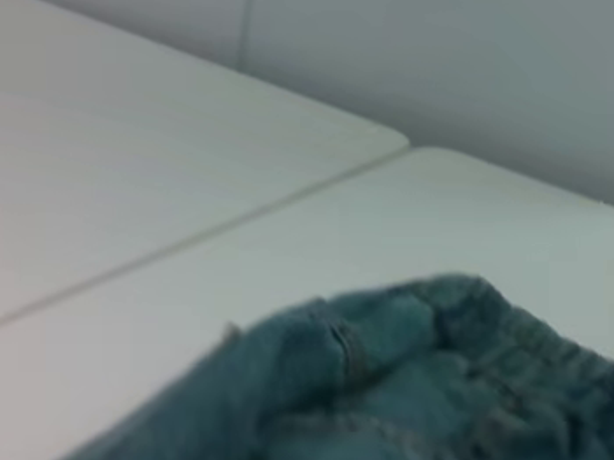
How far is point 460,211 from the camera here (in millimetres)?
671

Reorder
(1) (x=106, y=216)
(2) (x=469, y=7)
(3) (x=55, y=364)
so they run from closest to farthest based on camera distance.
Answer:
1. (3) (x=55, y=364)
2. (1) (x=106, y=216)
3. (2) (x=469, y=7)

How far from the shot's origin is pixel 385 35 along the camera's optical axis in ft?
2.685

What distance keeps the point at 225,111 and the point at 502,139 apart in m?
0.209

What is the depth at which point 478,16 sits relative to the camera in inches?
30.60

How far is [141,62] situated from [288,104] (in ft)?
0.420

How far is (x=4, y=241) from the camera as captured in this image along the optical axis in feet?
1.736

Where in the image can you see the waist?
(549, 360)

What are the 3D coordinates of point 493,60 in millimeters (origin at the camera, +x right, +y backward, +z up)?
(138, -781, 126)

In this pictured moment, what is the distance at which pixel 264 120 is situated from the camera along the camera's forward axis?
0.769 meters

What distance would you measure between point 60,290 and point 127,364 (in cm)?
6.7

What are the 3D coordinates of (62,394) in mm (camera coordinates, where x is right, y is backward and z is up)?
(-93, -421, -63)

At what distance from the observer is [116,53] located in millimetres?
860

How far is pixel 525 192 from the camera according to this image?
0.722m

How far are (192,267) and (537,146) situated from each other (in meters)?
0.346

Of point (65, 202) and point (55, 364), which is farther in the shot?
point (65, 202)

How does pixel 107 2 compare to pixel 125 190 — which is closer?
pixel 125 190

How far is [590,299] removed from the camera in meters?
0.582
